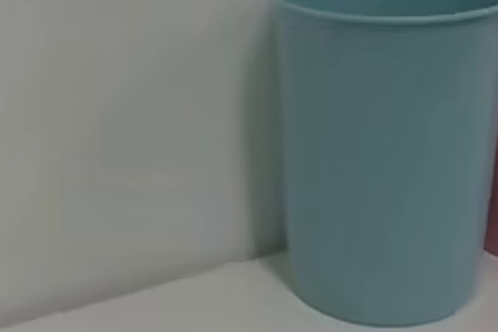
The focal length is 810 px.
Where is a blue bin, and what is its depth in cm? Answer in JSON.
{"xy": [388, 109], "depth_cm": 50.5}
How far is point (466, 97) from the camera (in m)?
0.51
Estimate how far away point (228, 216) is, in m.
0.65
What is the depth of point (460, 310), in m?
0.61
